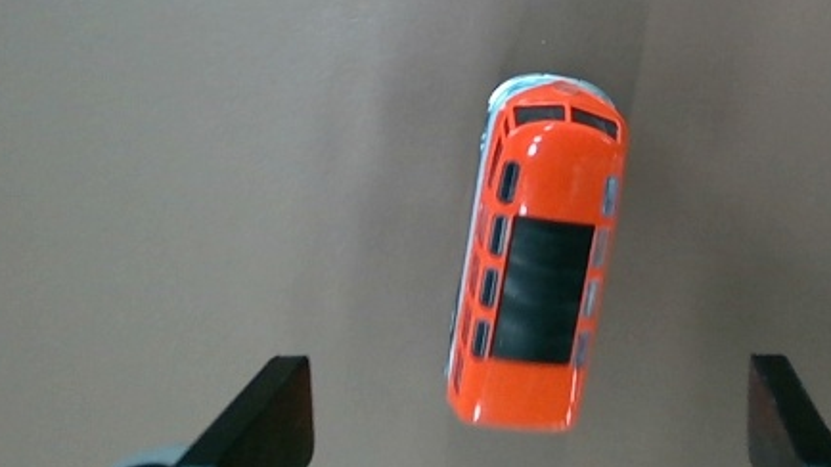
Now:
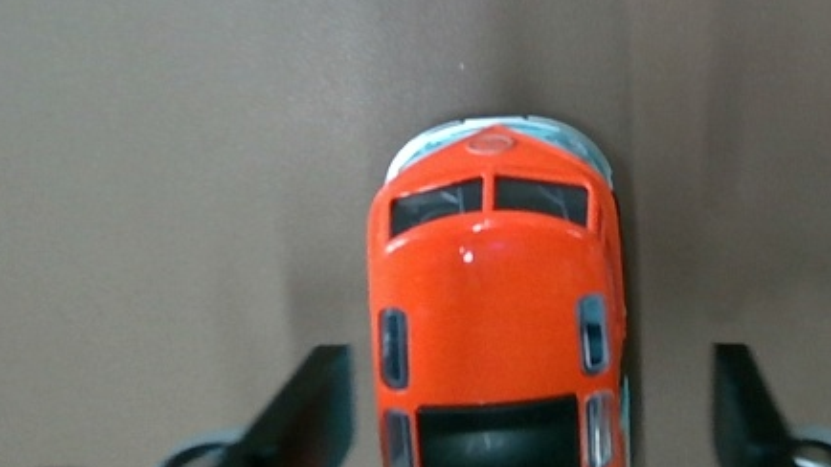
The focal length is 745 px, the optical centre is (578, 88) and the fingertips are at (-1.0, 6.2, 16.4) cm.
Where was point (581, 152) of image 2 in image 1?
[611, 105]
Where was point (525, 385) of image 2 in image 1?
[572, 214]
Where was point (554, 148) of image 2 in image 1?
[599, 99]
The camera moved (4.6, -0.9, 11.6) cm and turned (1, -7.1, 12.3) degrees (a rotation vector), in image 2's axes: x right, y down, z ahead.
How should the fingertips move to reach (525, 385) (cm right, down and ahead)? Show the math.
Match in image 1: (572, 214)
Lens distortion: small
Corrected for the turn = (572, 214) rotated by (-1, 7.1, -12.3) degrees = (693, 217)
Shift in x = 693 − 525 = 168 px
Pixels from centre = 693 − 578 = 115 px
Depth = (focal length × move right − pixels from centre × move ahead) ÷ shift = (745 × 4.6 − 115 × 11.6) ÷ 168 = (3427 − 1334) ÷ 168 = 2093 ÷ 168 = 12.5 cm
Right of the camera = (x − centre x) × depth ÷ focal length = (525 − 578) × 12.5 ÷ 745 = -0.9 cm
Down from the camera = (y − centre y) × depth ÷ focal length = (385 − 88) × 12.5 ÷ 745 = 5.0 cm
Offset = (right, down, depth) − fingertips = (-0.9, 5.0, 12.5) − (-1.0, 6.2, 16.4) = (0.1, -1.2, -3.9) cm
Would closing now pinch that exact spot? maybe
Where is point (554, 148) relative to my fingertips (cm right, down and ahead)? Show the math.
Match in image 1: (599, 99)
Lens distortion: small
Corrected for the turn = (599, 99) rotated by (-1, 7.1, -12.3) degrees = (695, 97)
Shift in x = 695 − 554 = 141 px
Pixels from centre = 695 − 578 = 117 px
Depth = (focal length × move right − pixels from centre × move ahead) ÷ shift = (745 × 4.6 − 117 × 11.6) ÷ 141 = (3427 − 1357.2) ÷ 141 = 2069.8 ÷ 141 = 14.7 cm
Right of the camera = (x − centre x) × depth ÷ focal length = (554 − 578) × 14.7 ÷ 745 = -0.5 cm
Down from the camera = (y − centre y) × depth ÷ focal length = (148 − 88) × 14.7 ÷ 745 = 1.2 cm
Offset = (right, down, depth) − fingertips = (-0.5, 1.2, 14.7) − (-1.0, 6.2, 16.4) = (0.5, -5.0, -1.7) cm
Would closing now pinch that exact spot? no
